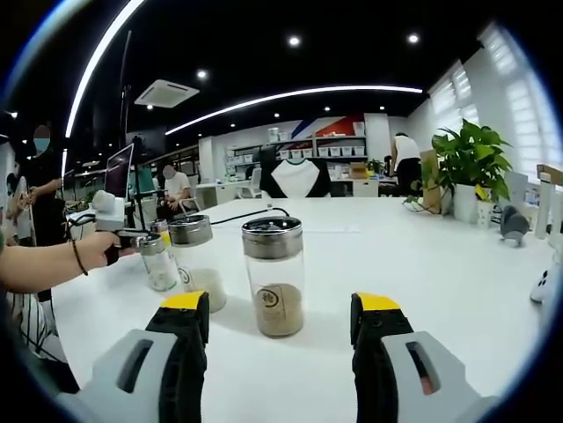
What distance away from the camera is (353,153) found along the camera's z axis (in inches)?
173.65

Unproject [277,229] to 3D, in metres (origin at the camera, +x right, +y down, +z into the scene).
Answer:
(-0.002, 0.015, 0.151)

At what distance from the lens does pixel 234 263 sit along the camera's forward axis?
347mm

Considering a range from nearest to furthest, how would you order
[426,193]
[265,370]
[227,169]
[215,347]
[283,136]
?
1. [265,370]
2. [215,347]
3. [426,193]
4. [283,136]
5. [227,169]

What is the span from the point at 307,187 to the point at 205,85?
305.0 centimetres

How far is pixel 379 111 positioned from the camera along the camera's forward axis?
4029 mm

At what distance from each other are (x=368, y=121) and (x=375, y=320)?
537.3 cm

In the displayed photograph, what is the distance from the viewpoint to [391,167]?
2425 mm

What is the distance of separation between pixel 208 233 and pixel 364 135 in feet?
16.732

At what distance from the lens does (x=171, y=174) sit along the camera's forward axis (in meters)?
2.216

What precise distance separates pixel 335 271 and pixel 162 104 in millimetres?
3852

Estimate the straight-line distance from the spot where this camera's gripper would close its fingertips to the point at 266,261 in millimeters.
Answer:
33

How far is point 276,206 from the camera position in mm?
917

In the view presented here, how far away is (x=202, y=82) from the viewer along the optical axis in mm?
2500

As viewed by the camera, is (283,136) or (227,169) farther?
(227,169)

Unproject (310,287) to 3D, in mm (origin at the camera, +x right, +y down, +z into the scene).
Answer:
(44, 111, 254)

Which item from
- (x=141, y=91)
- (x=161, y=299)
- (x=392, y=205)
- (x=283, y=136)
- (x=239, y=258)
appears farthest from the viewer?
(x=283, y=136)

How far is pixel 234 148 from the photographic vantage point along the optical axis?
18.212 feet

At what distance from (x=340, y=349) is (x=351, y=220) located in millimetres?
474

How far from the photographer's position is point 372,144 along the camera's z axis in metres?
4.247

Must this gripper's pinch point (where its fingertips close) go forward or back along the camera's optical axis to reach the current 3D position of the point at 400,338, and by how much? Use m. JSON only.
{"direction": "back", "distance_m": 0.079}

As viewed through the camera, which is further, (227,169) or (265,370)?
(227,169)

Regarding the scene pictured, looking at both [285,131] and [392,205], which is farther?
[285,131]

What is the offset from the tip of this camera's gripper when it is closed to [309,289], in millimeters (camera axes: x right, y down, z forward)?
(31, 57, 123)

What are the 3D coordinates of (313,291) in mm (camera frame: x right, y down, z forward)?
(48, 114, 245)

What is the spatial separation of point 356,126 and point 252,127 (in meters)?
3.116

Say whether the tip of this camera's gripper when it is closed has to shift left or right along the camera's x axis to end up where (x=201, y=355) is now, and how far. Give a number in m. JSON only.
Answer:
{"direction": "left", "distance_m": 0.050}
